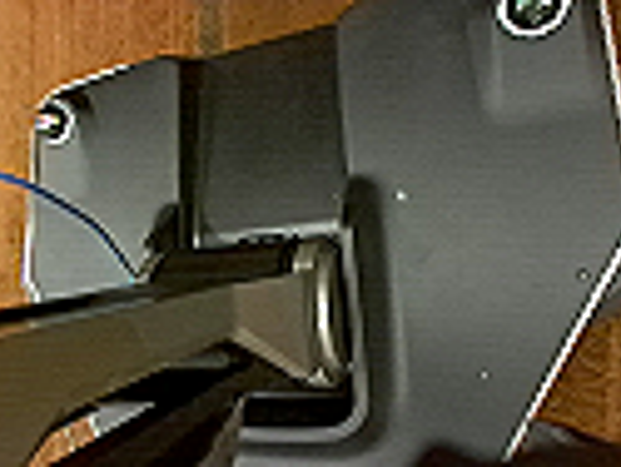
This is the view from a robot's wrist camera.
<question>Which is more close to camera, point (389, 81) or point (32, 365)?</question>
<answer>point (32, 365)</answer>
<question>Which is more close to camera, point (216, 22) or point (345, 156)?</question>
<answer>point (345, 156)</answer>
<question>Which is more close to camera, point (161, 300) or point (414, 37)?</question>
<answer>point (161, 300)</answer>
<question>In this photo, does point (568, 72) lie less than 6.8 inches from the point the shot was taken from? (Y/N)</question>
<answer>N</answer>
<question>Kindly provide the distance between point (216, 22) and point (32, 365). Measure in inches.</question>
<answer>about 30.7 inches</answer>
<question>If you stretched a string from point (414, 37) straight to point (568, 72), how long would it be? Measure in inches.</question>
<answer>about 5.3 inches</answer>
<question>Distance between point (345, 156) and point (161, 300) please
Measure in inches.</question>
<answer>about 10.3 inches</answer>
